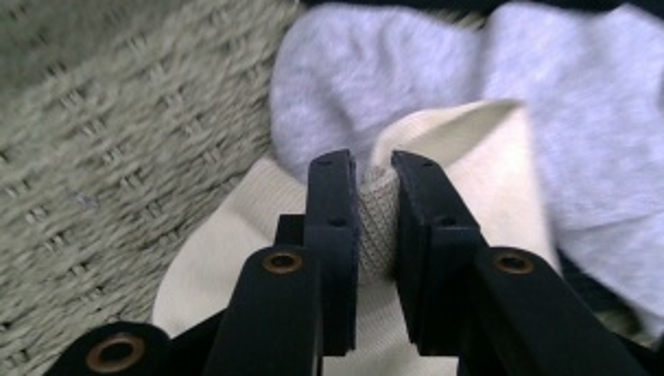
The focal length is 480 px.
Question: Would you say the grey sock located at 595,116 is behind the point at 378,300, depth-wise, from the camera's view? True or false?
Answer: True.

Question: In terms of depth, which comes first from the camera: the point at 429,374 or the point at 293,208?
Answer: The point at 429,374.

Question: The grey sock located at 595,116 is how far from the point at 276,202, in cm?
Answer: 10.0 cm.

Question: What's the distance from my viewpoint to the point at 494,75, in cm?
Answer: 14.8 cm.

